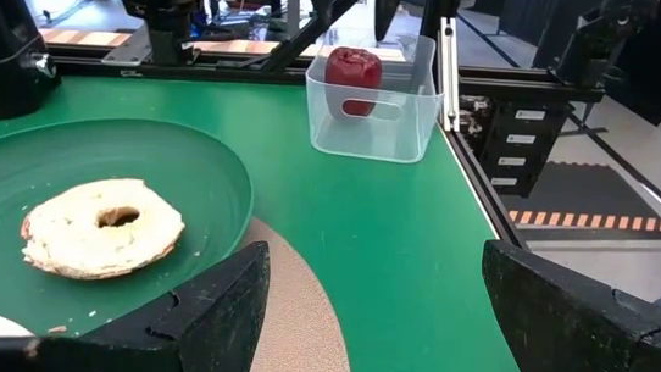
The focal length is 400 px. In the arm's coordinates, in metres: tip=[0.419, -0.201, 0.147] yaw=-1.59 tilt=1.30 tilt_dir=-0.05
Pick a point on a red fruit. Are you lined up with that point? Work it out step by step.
Red fruit: pixel (353, 70)
Spot straight below the gripper: below the image
Error right in the image ≈ 0.010 m
Error up in the image ≈ 0.349 m
Image right, in the arm's axes = (cos(yaw), sin(yaw)) = (cos(-1.59), sin(-1.59)) = (-0.019, -1.000)
Image up, in the arm's axes = (-sin(yaw), cos(yaw)) = (1.000, -0.019)
Move = error right · image right + error up · image up = 0.010 · (-0.019, -1.000) + 0.349 · (1.000, -0.019) = (0.349, -0.017) m
Target = tip + move = (0.419, -0.201) + (0.349, -0.017) = (0.768, -0.218) m
Distance to move = √(0.349² + (-0.017)²) = 0.349 m
Lined up (within 0.02 m)? 0.349 ≥ 0.02, so no
